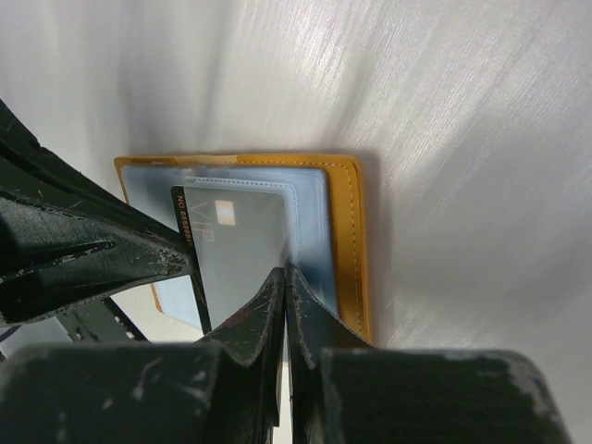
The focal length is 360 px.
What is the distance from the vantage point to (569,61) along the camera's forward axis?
0.265ft

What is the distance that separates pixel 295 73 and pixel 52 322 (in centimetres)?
44.5

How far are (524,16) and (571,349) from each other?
0.089 metres

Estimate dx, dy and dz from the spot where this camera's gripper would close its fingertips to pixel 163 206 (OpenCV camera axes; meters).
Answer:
(-0.063, -0.029, 0.032)

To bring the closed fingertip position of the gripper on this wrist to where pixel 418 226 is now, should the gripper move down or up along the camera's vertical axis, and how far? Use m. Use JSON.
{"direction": "up", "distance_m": 0.020}

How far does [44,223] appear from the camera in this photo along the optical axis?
0.473 feet

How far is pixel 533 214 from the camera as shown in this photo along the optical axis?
0.312 ft

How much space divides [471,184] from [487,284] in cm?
3.1

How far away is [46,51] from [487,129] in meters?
0.256

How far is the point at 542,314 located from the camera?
10.2 cm

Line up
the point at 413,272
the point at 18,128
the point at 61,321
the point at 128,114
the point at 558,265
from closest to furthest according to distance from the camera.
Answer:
1. the point at 558,265
2. the point at 413,272
3. the point at 18,128
4. the point at 128,114
5. the point at 61,321

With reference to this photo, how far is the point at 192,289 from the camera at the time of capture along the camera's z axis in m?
0.186

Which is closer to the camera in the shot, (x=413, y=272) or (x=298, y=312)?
(x=298, y=312)

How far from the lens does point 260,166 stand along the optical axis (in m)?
0.138

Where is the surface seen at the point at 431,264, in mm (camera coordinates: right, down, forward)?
(44, 13, 117)

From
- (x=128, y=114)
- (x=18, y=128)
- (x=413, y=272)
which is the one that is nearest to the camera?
(x=413, y=272)

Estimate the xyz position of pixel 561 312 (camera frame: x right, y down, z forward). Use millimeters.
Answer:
(74, 24, 99)

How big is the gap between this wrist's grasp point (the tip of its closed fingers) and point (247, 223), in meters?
0.027

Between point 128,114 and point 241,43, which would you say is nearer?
point 241,43

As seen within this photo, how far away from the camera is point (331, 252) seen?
132mm

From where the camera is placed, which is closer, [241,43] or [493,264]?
[493,264]

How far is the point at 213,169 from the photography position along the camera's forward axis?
151 mm

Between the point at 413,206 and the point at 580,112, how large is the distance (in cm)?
4.7

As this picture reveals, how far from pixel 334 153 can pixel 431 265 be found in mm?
50

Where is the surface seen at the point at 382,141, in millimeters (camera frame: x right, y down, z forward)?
(27, -26, 113)

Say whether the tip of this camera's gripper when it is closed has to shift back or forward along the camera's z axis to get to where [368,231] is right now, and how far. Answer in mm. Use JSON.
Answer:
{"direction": "back", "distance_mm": 22}

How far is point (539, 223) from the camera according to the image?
0.095 m
